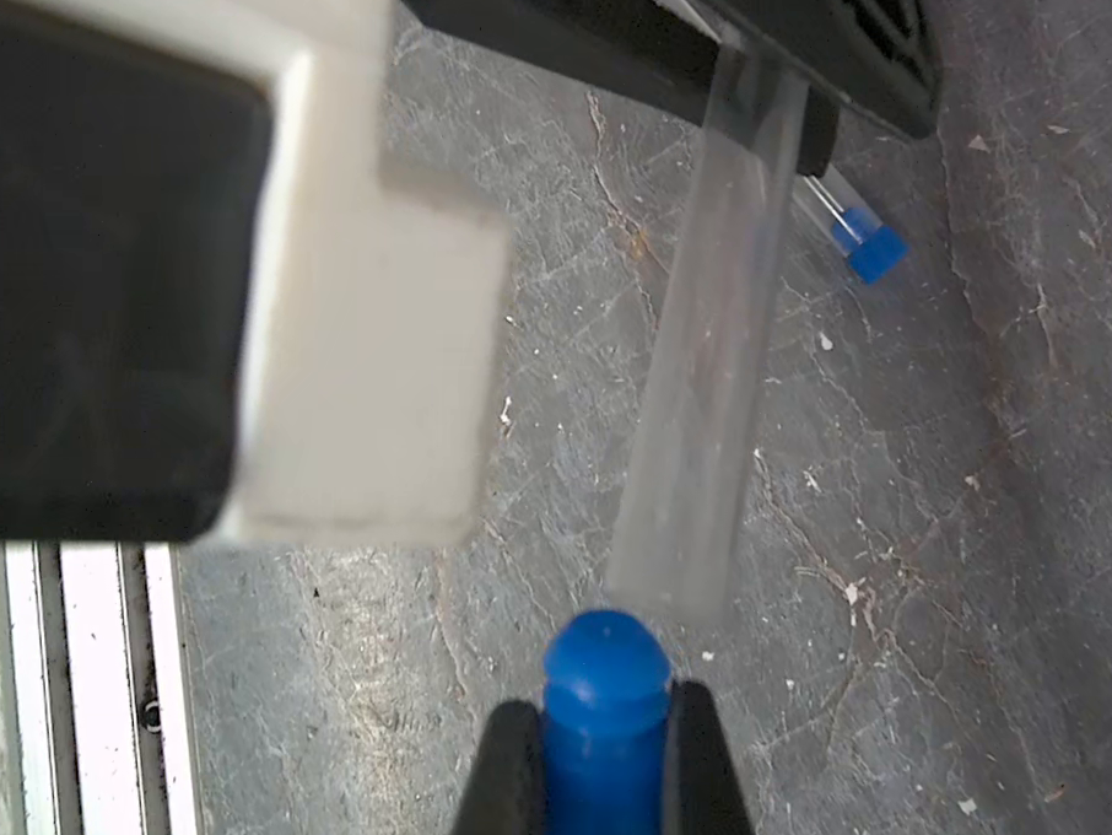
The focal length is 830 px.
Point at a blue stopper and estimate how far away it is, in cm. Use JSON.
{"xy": [605, 671], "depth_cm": 8.6}
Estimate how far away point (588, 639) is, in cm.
8.8
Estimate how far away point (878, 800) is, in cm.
24.6
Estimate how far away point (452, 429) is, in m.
0.06
